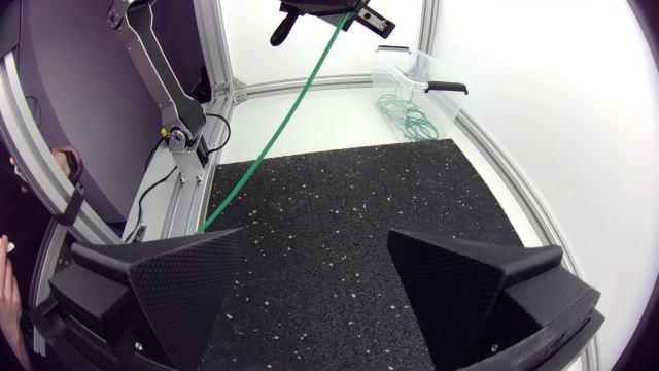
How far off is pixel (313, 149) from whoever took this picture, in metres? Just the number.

0.544

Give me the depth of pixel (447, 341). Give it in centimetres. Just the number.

5.1

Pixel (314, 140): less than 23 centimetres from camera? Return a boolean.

False

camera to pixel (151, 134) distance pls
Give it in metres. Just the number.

1.655

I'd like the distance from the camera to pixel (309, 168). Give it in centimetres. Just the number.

48.2

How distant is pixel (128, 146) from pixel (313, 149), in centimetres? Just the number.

165.2

